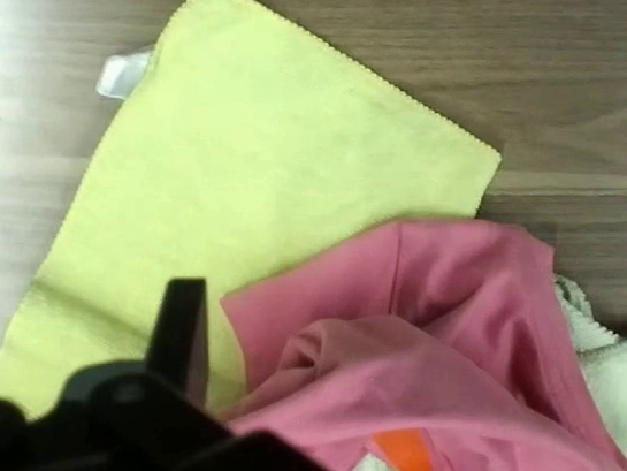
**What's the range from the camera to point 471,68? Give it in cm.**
37.4 cm.

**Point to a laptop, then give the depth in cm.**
This image doesn't seem to have a laptop in it.

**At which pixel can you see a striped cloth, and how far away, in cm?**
I don't see any striped cloth in this image.

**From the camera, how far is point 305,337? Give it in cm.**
32.0 cm.

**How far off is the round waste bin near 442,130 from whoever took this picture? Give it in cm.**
This image doesn't seem to have a round waste bin in it.

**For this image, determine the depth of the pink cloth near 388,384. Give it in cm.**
28.5 cm.

